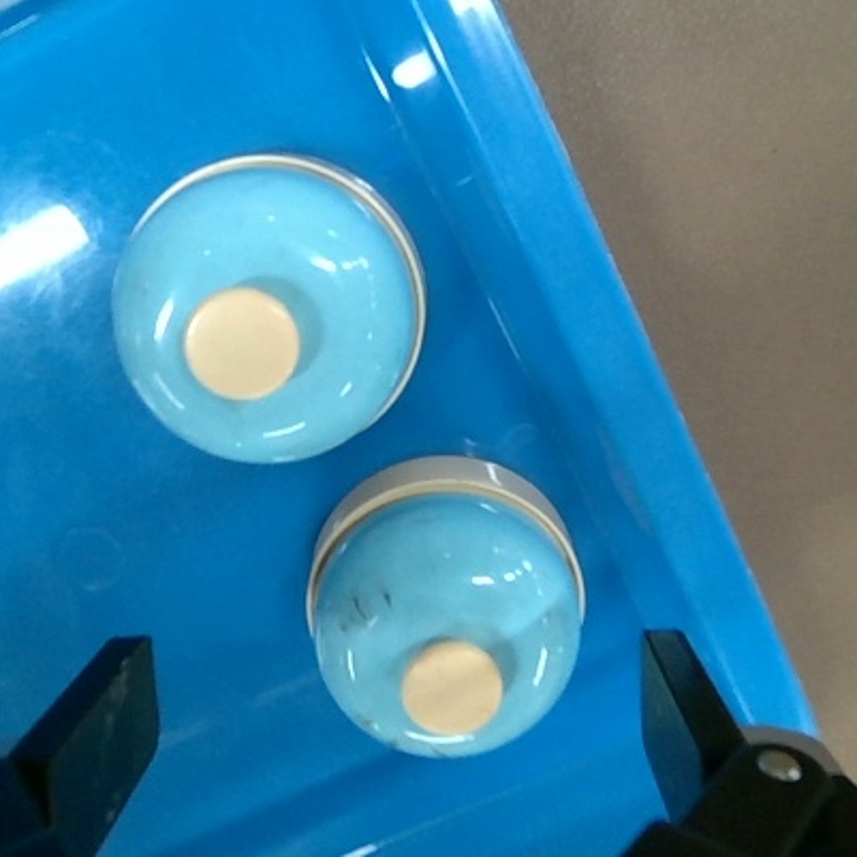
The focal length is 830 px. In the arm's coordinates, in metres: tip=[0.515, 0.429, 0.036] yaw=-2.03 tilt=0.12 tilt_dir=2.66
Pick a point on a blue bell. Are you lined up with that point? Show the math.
Blue bell: pixel (447, 633)
Where the gripper would land: (396, 648)
Error right in the image ≈ 0.009 m
Error up in the image ≈ 0.004 m
Image right, in the arm's axes = (cos(yaw), sin(yaw)) = (cos(-2.03), sin(-2.03)) = (-0.443, -0.896)
Image up, in the arm's axes = (-sin(yaw), cos(yaw)) = (0.896, -0.443)
Move = error right × image right + error up × image up = 0.009 × (-0.443, -0.896) + 0.004 × (0.896, -0.443) = (0.000, -0.010) m
Goal = tip + move = (0.515, 0.429) + (0.000, -0.010) = (0.515, 0.419) m
Distance to move = √(0.000² + (-0.010)²) = 0.010 m
Lined up (within 0.02 m)? 0.010 < 0.02, so yes
